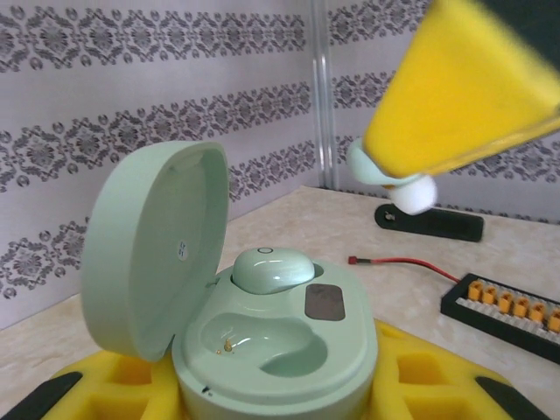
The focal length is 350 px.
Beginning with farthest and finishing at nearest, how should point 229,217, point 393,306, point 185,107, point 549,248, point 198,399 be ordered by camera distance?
point 229,217
point 185,107
point 549,248
point 393,306
point 198,399

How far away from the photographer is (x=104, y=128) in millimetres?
493

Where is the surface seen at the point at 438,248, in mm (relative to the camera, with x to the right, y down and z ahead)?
(235, 51, 488)

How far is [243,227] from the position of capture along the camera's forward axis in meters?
0.65

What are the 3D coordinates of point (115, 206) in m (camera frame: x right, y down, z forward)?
(-0.023, -0.001, 0.050)

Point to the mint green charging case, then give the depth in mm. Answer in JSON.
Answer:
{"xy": [271, 341], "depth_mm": 67}

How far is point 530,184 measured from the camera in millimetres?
588

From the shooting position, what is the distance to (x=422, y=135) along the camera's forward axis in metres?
0.08

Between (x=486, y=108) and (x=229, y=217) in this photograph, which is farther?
(x=229, y=217)

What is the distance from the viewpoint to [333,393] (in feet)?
0.17

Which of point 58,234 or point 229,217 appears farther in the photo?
point 229,217

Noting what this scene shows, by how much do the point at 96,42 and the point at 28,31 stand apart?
7.8cm

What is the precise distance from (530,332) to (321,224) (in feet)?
1.16

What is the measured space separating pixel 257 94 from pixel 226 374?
686 millimetres

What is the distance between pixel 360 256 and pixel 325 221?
142mm

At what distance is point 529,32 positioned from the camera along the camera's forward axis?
6.2 cm

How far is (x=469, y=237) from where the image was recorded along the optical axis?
1.632 ft

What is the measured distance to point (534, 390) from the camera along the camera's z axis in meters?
0.27
